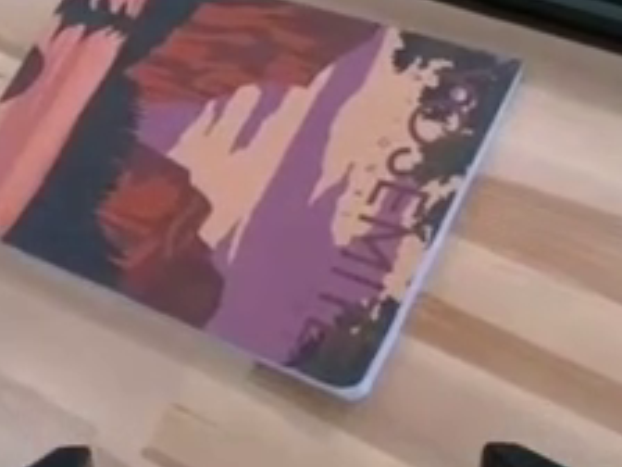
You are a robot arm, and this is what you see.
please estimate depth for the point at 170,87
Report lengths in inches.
approximately 16.1 in
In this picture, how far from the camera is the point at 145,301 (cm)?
approximately 36.5 cm
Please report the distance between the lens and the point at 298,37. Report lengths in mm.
approximately 408 mm
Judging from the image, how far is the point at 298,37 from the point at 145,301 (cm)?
approximately 13.5 cm
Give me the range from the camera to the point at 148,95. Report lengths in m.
approximately 0.410 m
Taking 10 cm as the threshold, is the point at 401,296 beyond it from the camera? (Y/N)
Y
